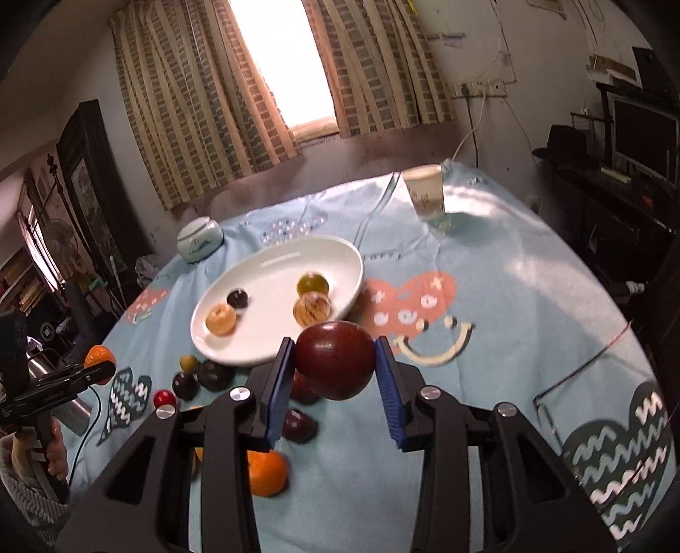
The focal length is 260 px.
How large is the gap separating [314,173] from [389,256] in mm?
914

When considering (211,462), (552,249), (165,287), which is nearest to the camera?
(211,462)

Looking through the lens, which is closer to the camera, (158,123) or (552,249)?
(552,249)

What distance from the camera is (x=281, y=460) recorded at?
168 millimetres

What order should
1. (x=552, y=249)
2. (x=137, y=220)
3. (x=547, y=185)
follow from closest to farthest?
1. (x=552, y=249)
2. (x=547, y=185)
3. (x=137, y=220)

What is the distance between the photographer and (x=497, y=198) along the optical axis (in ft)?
1.256

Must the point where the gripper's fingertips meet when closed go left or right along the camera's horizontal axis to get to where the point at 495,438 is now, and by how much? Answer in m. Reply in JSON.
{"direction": "right", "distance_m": 0.044}

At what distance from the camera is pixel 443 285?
288mm

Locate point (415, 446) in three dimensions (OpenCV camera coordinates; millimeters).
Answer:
(23, 49, 62)

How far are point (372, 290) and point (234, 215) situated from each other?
1.217m

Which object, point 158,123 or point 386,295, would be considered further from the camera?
point 158,123

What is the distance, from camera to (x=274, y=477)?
150 millimetres

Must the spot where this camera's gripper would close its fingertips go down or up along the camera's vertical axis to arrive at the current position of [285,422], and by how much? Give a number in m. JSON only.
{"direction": "down", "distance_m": 0.084}

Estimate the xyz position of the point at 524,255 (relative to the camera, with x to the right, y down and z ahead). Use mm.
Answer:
(231, -27, 261)

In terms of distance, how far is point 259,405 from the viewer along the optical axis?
72 millimetres

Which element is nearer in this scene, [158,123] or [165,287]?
[165,287]

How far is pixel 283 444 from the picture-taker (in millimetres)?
193

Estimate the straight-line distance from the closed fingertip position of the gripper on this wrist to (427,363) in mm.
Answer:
127

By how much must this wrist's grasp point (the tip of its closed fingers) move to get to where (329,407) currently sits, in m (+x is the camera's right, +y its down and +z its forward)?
(-0.008, 0.079, 0.084)

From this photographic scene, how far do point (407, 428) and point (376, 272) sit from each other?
0.296 metres

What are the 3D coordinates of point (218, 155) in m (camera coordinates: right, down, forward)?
(-0.538, -0.557, 1.008)

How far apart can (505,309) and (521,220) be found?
0.196m

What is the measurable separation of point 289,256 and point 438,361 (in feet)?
0.996

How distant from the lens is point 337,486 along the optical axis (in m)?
0.151

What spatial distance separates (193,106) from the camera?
884mm

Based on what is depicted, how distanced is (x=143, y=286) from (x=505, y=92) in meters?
2.077

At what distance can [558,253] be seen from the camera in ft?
0.814
